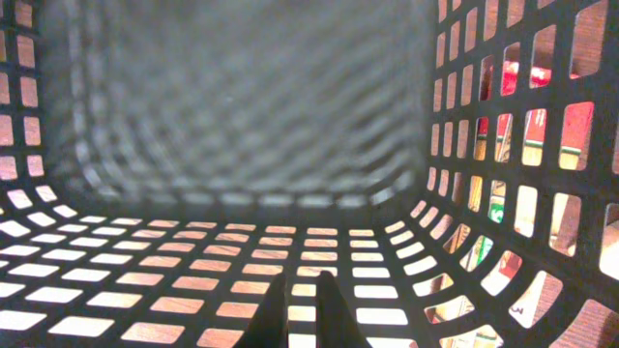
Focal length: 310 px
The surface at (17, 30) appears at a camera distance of 11.3in.
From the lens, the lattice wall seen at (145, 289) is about 7.5in away.
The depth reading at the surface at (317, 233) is 11.0in.
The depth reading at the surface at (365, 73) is 11.0in.
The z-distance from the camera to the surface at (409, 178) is 11.2in.
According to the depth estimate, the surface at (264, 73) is 11.3in from the camera.
